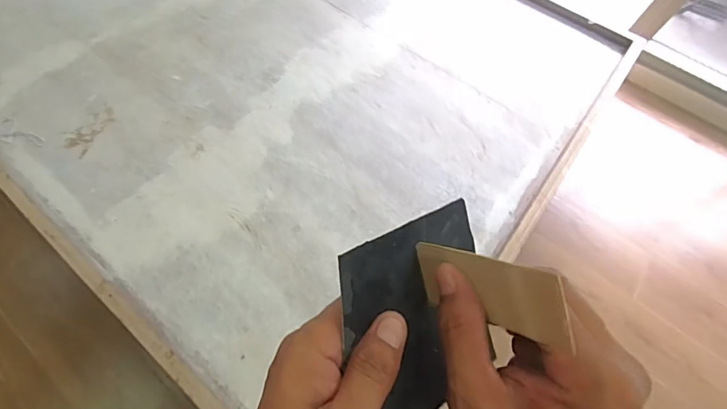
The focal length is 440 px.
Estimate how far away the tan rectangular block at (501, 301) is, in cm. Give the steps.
Edge pixels: (420, 270), (570, 316)
Physical span ≈ 7.9 cm
Apparent span = √((570 - 420)² + (316 - 270)²) = 157 px
Distance = focal length × physical span / apparent span = 440 × 7.9 / 157 = 22.1 cm
